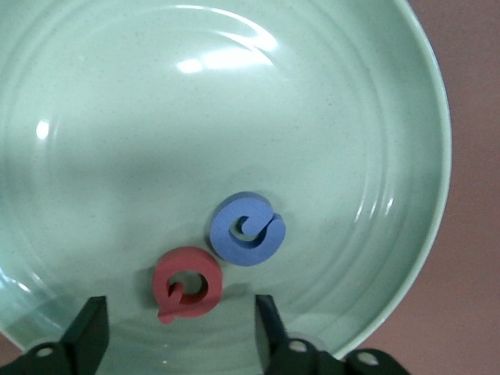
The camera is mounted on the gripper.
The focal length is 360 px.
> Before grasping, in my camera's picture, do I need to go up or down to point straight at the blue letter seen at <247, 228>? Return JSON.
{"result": "up"}
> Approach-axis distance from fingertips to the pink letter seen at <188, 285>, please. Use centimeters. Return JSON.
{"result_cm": 0.5}
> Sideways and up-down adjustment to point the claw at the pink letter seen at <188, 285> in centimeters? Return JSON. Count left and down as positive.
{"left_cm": -0.4, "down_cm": -1.0}
